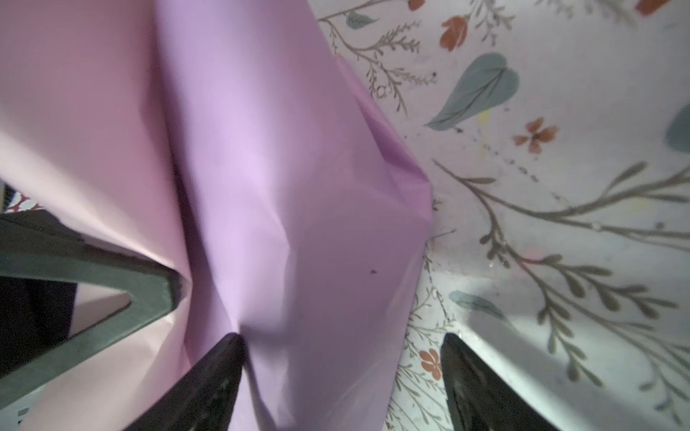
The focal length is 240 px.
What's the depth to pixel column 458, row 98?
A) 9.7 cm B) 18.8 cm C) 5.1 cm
A) 9.7 cm

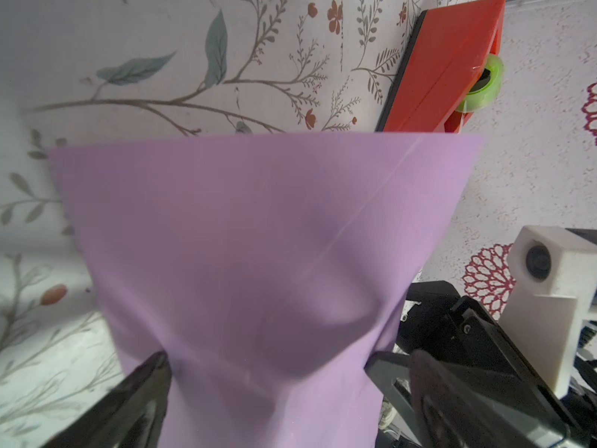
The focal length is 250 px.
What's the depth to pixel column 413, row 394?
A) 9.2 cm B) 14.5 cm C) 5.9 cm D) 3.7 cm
A) 9.2 cm

